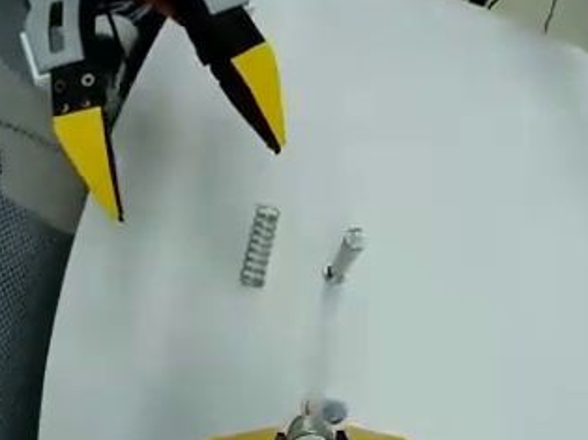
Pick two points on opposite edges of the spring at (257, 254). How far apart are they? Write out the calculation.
Real span ≈ 5.4 cm
Edge pixels: (250, 285), (269, 206)
Span in pixels = √((269 − 250)² + (285 − 206)²) = 81 px
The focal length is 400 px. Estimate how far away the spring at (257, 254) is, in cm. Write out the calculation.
Depth = focal length × real span ÷ span in pixels = 400 × 5.4 ÷ 81 = 26.7 cm
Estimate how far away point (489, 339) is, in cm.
25.2
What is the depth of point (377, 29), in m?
0.355
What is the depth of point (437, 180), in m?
0.293
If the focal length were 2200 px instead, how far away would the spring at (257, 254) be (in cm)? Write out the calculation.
Depth = focal length × real span ÷ span in pixels = 2200 × 5.4 ÷ 81 = 146.7 cm
